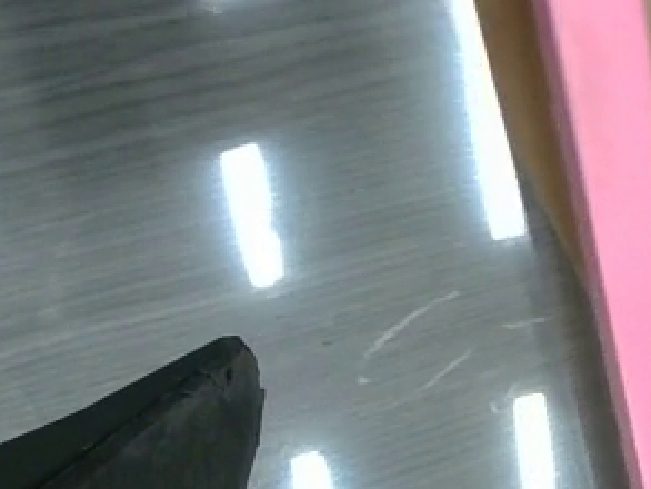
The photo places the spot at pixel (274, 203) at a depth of 203 mm.
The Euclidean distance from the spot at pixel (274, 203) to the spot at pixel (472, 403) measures 76 mm.
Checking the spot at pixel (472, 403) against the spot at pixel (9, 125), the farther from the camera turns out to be the spot at pixel (472, 403).
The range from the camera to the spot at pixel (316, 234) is 208 mm.
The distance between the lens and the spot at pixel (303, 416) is 226 mm.
